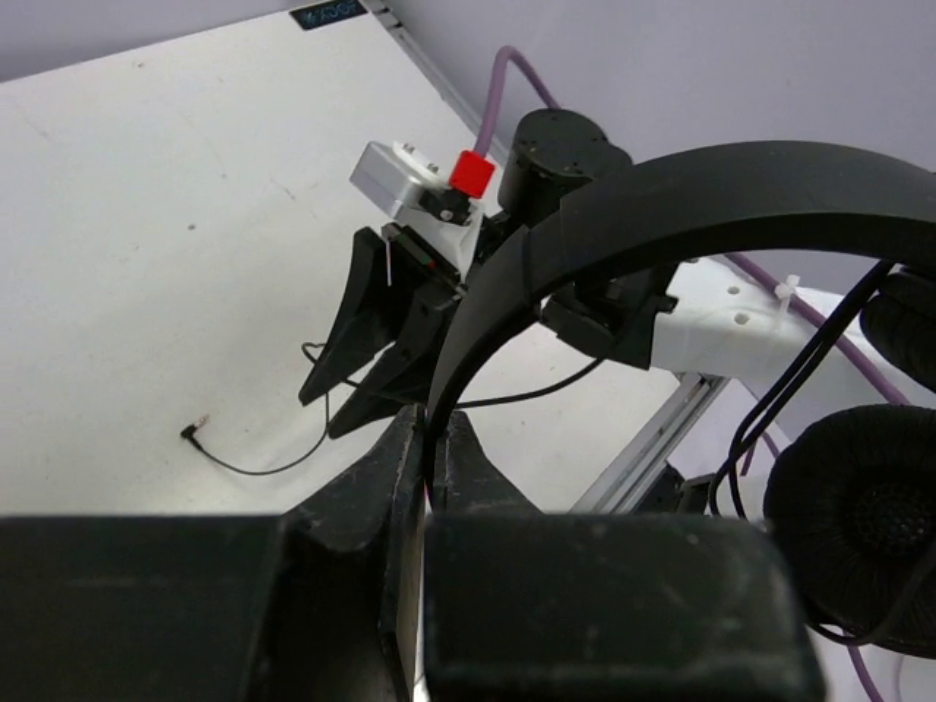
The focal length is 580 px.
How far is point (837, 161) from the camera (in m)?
0.087
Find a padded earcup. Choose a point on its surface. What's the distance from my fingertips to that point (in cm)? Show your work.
Where the fingertips would meet: at (436, 421), depth: about 14.9 cm
Padded earcup: at (850, 500), depth: about 16.6 cm
Ahead = object depth - fingertip depth = 16.6 - 14.9 = 1.7 cm
Right of the fingertips: about 12.0 cm
Down from the fingertips: about 2.5 cm
Total distance = sqrt(ahead^2 + right^2 + down^2) = sqrt(1.7^2 + 12.0^2 + 2.5^2) = 12.4 cm
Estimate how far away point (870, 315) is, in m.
0.139
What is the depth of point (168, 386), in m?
0.522
